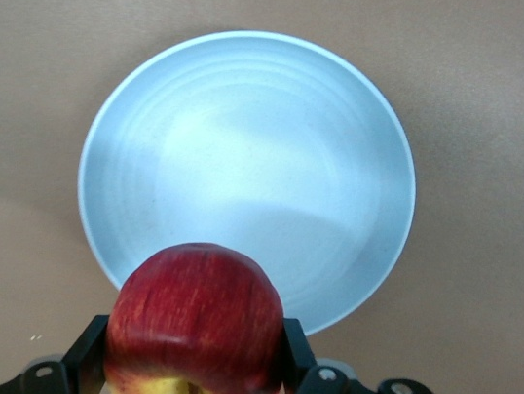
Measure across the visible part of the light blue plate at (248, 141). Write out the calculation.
Actual span ≈ 19.2 cm
Opposite edges: (89, 134), (412, 213)
Span in the image = √((412 - 89)² + (213 - 134)²) = 333 px
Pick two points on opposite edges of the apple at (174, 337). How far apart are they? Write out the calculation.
Actual span ≈ 6.1 cm
Opposite edges: (106, 336), (280, 340)
Span in the image = √((280 - 106)² + (340 - 336)²) = 174 px
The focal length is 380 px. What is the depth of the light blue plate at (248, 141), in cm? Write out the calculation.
Distance = focal length × actual span / span in the image = 380 × 19.2 / 333 = 21.9 cm
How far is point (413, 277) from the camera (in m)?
0.263
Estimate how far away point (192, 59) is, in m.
0.206
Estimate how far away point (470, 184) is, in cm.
23.6
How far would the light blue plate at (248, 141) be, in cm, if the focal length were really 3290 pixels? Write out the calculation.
Distance = focal length × actual span / span in the image = 3290 × 19.2 / 333 = 189.7 cm
